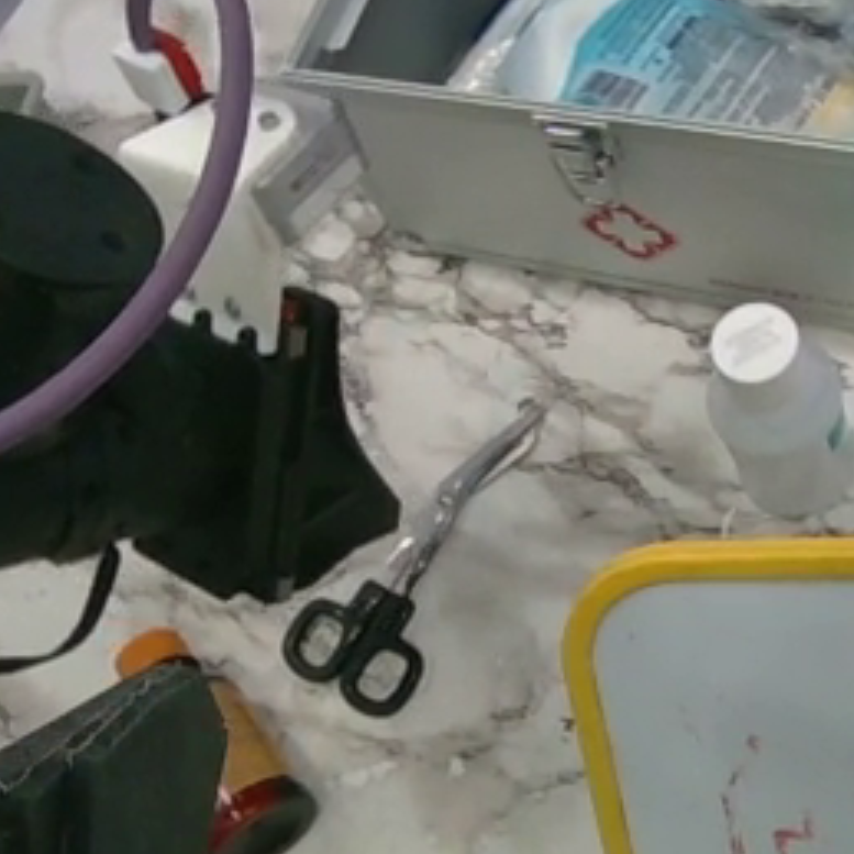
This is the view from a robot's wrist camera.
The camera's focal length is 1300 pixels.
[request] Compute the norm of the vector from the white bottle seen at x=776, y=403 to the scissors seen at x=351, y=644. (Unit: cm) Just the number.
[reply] 20.5
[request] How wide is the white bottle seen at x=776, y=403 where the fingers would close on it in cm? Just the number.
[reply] 4.4
